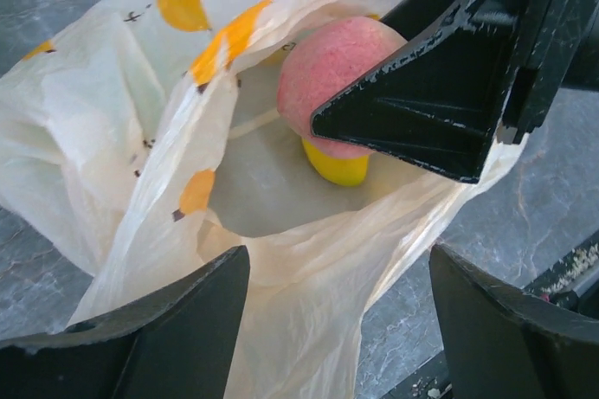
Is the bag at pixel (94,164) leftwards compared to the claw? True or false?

true

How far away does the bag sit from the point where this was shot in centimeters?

In camera coordinates, the bag has a depth of 17.3 cm.

